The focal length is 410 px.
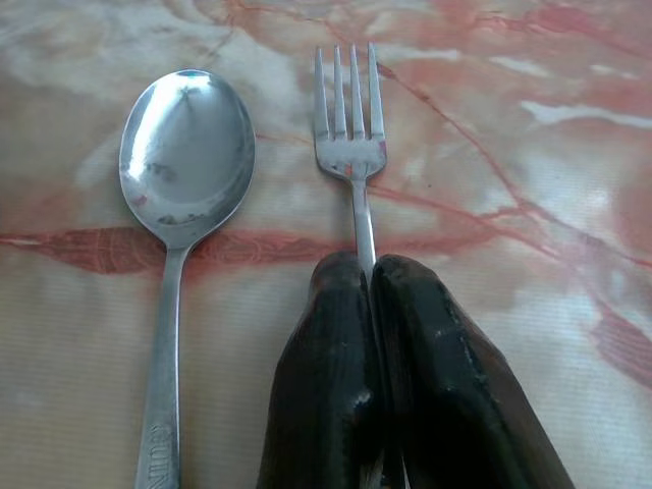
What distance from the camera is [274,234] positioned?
0.394 feet

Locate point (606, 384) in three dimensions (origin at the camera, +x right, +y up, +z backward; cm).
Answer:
(6.7, -3.4, -9.7)

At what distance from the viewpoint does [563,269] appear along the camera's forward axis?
0.115 m

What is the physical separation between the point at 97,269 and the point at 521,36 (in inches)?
7.33

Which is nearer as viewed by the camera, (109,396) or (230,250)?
(109,396)

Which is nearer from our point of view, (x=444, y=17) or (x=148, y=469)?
(x=148, y=469)

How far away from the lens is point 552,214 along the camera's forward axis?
12.5 cm

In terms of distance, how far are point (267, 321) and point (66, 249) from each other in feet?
0.211

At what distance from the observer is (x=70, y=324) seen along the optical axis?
0.106m

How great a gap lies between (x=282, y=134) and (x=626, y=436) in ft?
0.408

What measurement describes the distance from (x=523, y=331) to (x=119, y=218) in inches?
4.66

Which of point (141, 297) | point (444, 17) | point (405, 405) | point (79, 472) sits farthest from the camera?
point (444, 17)

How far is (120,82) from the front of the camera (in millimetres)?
161

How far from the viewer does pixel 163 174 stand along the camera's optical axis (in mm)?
127

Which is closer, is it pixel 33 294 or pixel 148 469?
pixel 148 469

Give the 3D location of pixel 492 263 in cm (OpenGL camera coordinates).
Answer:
(4.7, -0.6, -11.6)

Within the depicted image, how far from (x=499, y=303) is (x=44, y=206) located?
0.453 ft

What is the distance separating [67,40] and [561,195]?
205 millimetres

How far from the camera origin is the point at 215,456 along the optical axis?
0.088 metres

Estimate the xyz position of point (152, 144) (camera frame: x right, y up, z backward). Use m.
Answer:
(-0.056, 0.031, -0.133)

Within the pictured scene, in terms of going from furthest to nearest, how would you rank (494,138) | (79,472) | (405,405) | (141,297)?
(494,138)
(141,297)
(79,472)
(405,405)

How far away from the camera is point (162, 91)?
0.464 feet

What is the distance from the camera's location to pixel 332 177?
0.432 ft
